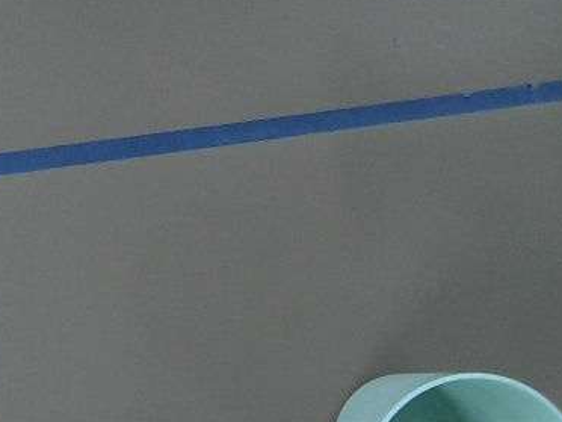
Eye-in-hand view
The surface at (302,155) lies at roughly 32.0cm from the camera.
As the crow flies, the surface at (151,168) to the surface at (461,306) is 15.2cm.
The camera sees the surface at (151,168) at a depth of 30.9cm.
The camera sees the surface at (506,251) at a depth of 32.8cm.
